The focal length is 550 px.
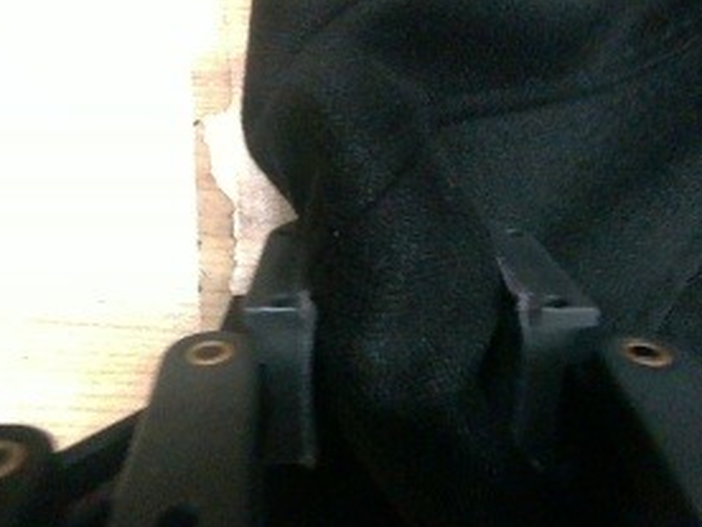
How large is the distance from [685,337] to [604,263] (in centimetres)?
2.4

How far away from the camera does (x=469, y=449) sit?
0.075m

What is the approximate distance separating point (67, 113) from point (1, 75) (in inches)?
0.76

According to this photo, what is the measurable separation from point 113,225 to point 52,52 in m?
0.049

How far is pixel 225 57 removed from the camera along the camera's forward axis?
0.140 metres

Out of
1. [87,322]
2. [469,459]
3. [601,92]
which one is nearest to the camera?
[469,459]

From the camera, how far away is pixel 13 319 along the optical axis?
0.118m

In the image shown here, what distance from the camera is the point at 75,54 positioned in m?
0.135

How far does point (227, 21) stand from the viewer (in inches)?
5.61

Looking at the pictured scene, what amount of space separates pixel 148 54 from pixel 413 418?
0.113m

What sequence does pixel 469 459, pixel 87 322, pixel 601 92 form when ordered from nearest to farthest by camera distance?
pixel 469 459, pixel 87 322, pixel 601 92

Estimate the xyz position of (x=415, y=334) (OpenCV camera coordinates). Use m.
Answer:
(0.009, 0.010, 0.079)

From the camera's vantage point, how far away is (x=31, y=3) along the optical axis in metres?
0.137

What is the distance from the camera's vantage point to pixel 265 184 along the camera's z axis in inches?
5.25

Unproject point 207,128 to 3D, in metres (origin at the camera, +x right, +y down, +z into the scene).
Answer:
(-0.035, -0.033, 0.135)

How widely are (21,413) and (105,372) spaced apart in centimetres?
1.8

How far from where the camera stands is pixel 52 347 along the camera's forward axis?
11.8cm

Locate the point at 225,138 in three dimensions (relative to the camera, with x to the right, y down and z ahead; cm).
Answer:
(-3.1, -3.1, 13.5)

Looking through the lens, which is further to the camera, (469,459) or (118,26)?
(118,26)

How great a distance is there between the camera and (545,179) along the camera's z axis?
0.131m

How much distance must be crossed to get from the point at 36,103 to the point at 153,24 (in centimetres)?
3.5

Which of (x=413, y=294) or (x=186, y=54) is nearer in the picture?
(x=413, y=294)

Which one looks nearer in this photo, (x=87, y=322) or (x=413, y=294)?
(x=413, y=294)
